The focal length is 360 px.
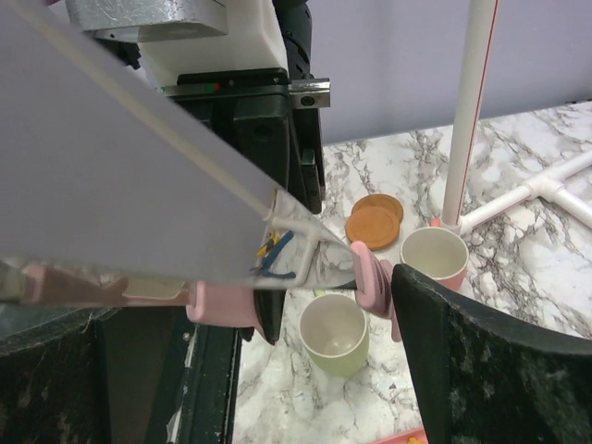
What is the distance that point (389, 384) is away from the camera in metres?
0.461

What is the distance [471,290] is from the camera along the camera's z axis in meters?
0.518

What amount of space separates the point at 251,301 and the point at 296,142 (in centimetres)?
7.8

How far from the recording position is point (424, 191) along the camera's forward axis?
0.661m

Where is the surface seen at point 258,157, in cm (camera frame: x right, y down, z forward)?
(-1.8, -2.9, 15.9)

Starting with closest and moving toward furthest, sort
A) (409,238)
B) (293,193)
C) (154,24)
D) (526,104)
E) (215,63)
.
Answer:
1. (154,24)
2. (215,63)
3. (293,193)
4. (409,238)
5. (526,104)

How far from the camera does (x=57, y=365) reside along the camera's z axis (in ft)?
0.239

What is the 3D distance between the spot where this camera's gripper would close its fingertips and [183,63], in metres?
0.097

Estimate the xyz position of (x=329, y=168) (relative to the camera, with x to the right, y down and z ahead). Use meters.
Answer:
(0.064, -0.116, 0.755)

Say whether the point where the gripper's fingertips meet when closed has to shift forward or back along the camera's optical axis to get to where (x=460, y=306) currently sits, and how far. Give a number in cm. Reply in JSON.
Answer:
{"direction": "back", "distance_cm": 5.6}

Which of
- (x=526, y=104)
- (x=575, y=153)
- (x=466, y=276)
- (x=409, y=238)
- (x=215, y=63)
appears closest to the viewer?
(x=215, y=63)

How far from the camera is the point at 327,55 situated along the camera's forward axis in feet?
2.299

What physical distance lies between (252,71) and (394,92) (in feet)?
2.227

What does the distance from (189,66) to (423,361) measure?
144 millimetres

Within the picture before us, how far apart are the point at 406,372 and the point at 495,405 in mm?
438

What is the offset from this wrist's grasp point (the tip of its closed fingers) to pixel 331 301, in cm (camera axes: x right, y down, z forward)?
(4.7, 7.6, 30.5)

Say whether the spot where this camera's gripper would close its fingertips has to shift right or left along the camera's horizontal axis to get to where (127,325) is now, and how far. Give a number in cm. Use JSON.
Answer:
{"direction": "left", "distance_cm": 4.2}

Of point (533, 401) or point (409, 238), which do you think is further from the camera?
point (409, 238)

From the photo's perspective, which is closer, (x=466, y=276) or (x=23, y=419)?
(x=23, y=419)

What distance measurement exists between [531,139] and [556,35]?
19.6 cm

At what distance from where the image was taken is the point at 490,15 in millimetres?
313

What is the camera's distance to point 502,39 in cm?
67.8

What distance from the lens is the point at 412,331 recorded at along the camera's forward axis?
0.392ft

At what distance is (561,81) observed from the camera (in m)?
0.743

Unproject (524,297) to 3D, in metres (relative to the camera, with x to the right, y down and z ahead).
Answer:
(0.312, 0.100, 0.496)

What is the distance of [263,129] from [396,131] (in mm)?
741

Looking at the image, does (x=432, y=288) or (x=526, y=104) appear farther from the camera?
(x=526, y=104)
